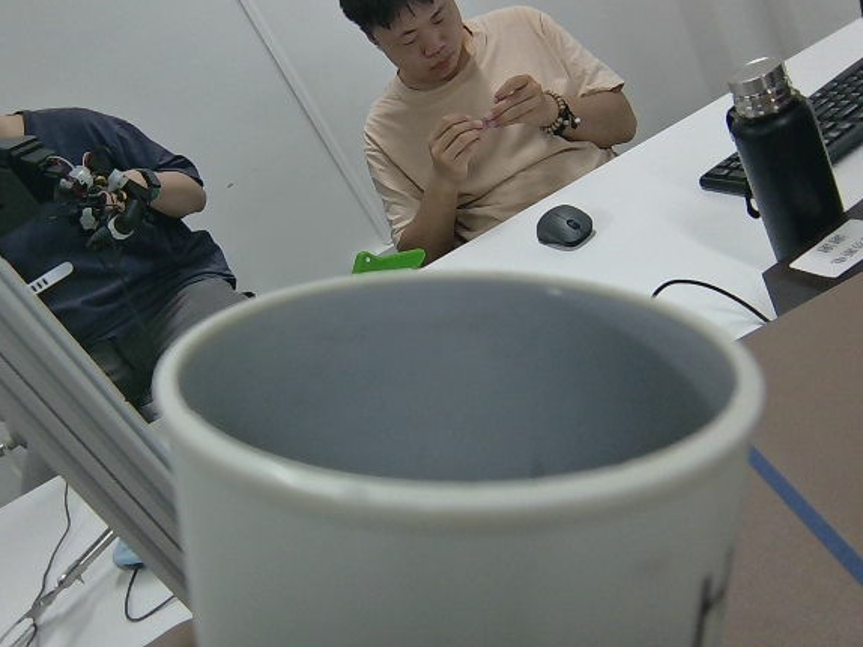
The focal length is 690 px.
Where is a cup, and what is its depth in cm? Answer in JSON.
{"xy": [427, 458], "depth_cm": 14.6}
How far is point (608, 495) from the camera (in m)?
0.08
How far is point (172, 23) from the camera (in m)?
2.13
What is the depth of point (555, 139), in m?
1.33
